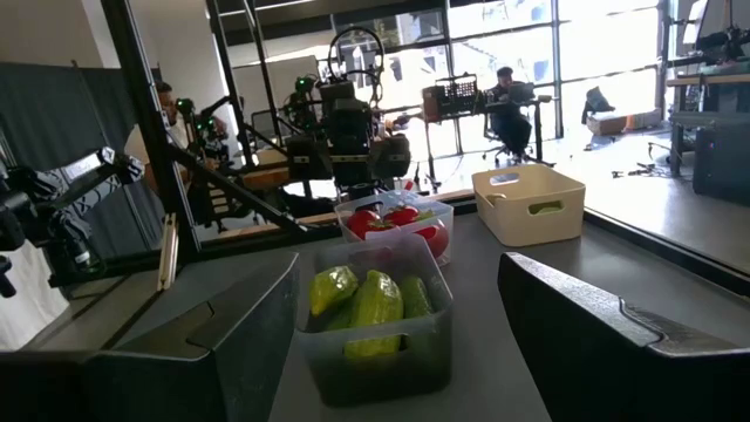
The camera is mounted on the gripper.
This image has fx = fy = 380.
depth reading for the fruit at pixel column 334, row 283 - 394mm
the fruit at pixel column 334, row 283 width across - 37mm
